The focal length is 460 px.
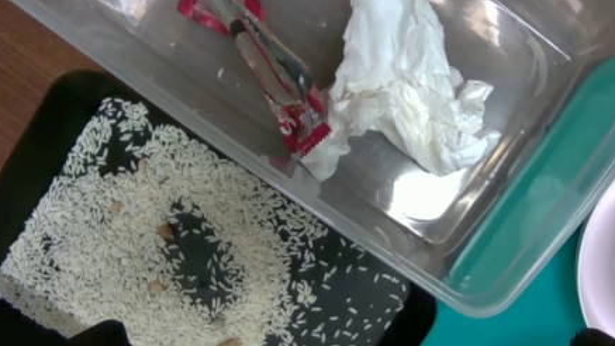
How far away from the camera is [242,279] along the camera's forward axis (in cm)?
32.0

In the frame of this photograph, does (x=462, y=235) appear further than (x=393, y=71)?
Yes

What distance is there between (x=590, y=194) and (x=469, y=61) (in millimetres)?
132

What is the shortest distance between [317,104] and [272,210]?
90mm

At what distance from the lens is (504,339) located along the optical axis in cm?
30.9

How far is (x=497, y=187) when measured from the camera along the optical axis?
30.0 centimetres

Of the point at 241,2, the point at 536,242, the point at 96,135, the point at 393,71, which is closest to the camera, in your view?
the point at 536,242

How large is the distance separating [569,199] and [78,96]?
307mm

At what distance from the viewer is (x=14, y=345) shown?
333 millimetres

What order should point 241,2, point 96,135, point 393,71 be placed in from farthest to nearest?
point 96,135 → point 241,2 → point 393,71

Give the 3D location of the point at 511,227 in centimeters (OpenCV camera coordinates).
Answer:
(13.1, 3.5, 28.1)

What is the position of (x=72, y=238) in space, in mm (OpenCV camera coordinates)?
(-160, 45, 328)

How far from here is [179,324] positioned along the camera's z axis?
12.81 inches

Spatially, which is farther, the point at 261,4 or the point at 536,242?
the point at 261,4

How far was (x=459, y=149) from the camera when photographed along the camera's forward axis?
27.1cm

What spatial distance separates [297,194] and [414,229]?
0.411ft

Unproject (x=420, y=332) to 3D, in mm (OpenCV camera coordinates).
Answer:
(76, 108, 300)

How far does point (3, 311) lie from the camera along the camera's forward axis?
0.333 meters

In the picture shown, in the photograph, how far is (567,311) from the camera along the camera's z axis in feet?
0.999

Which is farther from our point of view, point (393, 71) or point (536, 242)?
point (393, 71)

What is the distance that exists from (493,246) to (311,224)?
12.1 cm

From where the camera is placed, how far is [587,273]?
0.288 metres

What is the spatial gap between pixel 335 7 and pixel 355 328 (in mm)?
219
